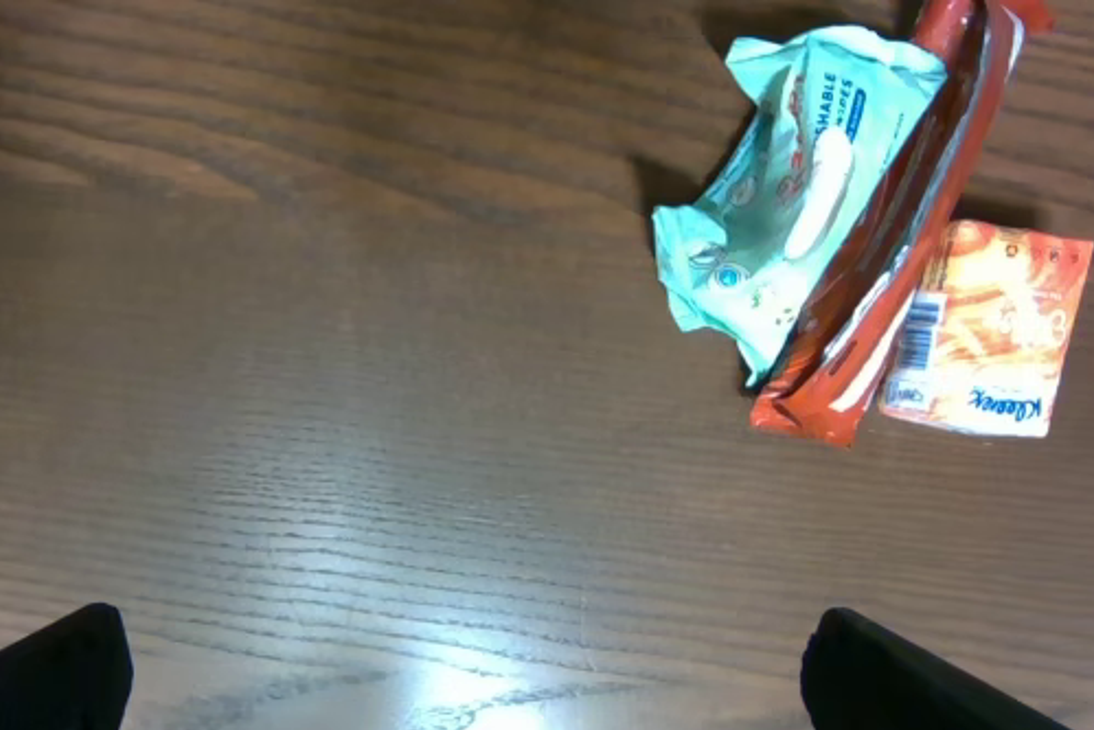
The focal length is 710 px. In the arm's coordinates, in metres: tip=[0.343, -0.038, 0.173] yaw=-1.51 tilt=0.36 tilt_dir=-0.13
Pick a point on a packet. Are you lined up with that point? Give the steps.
Packet: at (985, 338)
Spot straight below the gripper: (425, 434)
Error right in the picture ≈ 0.198 m
Error up in the picture ≈ 0.039 m
Picture right, in the arm's axes = (cos(yaw), sin(yaw)) = (cos(-1.51), sin(-1.51)) = (0.061, -0.998)
Picture up, in the arm's axes = (-sin(yaw), cos(yaw)) = (0.998, 0.061)
Move = error right × picture right + error up × picture up = 0.198 × (0.061, -0.998) + 0.039 × (0.998, 0.061) = (0.051, -0.195) m
Target = tip + move = (0.343, -0.038) + (0.051, -0.195) = (0.394, -0.233) m
Length of the move = √(0.051² + (-0.195)²) = 0.202 m
Lined up (within 0.02 m)? 0.202 ≥ 0.02, so no
